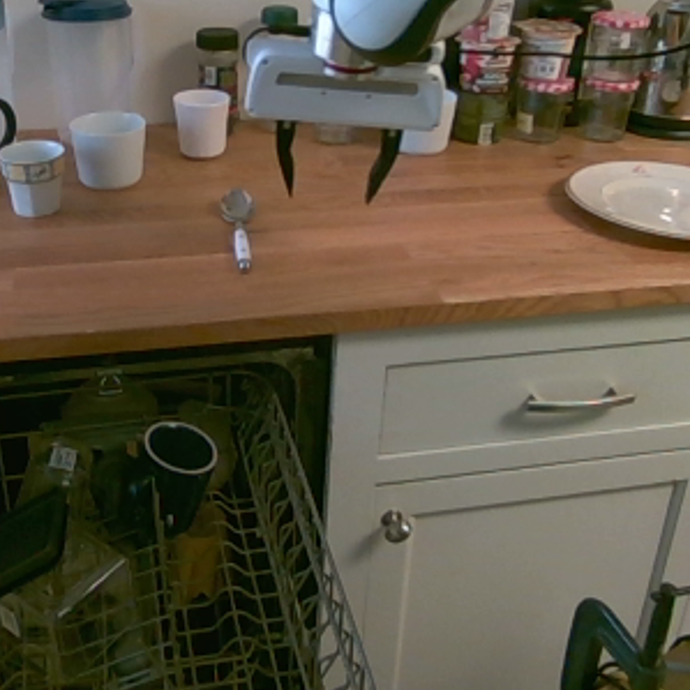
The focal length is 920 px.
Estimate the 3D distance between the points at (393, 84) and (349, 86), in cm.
4.3
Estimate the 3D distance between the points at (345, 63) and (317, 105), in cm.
6.8
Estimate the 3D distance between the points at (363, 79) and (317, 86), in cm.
4.6
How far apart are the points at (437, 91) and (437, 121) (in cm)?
3.6
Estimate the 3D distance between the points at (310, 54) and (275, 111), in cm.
7.1
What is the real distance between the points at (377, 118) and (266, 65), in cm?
12.5
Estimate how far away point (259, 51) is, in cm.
90.6
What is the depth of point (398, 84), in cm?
90.9
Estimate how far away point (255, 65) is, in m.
0.910
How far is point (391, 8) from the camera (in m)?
0.707
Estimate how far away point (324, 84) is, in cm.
91.7
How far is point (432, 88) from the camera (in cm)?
90.0
